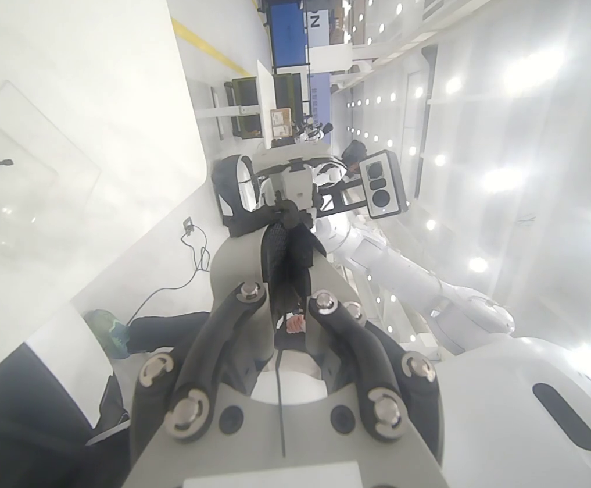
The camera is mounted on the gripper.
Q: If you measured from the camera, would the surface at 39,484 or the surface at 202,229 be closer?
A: surface at 39,484
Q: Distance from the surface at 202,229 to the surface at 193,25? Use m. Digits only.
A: 1.67
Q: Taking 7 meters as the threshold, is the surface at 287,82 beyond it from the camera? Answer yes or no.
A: No
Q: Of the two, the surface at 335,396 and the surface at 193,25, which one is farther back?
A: surface at 193,25
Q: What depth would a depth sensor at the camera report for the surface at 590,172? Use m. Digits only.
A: 3.46
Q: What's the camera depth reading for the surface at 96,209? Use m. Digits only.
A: 0.30
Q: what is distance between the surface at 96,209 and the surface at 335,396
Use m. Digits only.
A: 0.35
